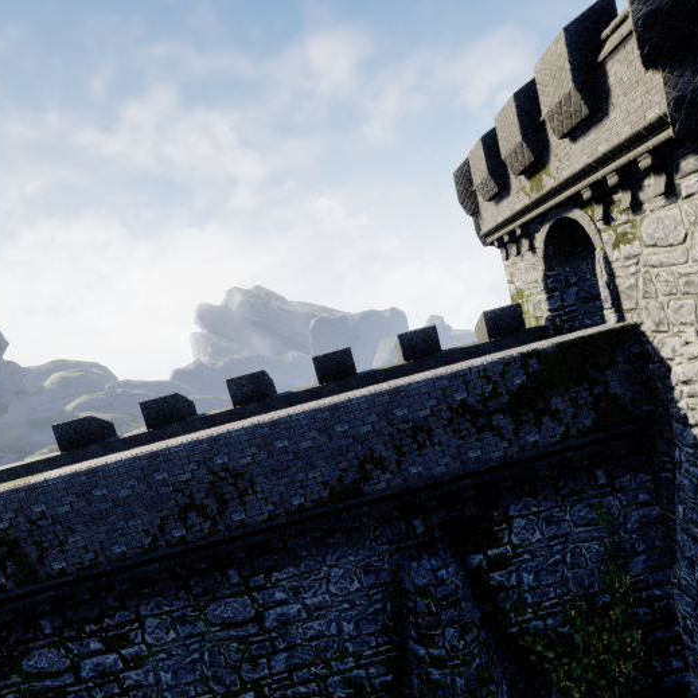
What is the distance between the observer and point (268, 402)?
14.3 meters

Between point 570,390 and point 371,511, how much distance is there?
5766mm

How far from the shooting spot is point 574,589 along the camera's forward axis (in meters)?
11.2

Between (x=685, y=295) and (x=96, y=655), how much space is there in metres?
16.5

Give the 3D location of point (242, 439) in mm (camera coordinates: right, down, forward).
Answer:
(-2554, 2207, 10293)

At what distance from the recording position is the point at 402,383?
10.4 m

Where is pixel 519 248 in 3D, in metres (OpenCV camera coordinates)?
(6.16, -3.57, 15.68)

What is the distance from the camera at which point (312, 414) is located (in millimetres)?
10331

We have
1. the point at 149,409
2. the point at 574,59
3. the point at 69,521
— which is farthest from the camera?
the point at 149,409

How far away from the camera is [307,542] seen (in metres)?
10.9

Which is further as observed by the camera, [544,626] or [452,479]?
[544,626]

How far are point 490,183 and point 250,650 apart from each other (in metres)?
15.9

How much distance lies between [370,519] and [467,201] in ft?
42.2

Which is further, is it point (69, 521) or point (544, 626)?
point (544, 626)

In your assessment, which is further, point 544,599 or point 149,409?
point 149,409

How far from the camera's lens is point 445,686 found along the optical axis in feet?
32.1

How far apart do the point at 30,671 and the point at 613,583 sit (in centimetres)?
1566

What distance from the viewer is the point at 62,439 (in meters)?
14.4

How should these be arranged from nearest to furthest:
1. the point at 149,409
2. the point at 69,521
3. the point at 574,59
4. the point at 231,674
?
the point at 574,59, the point at 69,521, the point at 231,674, the point at 149,409

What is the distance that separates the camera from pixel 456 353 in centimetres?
1442

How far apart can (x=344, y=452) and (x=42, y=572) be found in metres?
7.94

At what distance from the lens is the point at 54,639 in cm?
1081

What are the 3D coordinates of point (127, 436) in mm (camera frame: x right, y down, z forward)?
(-7344, 2944, 14180)
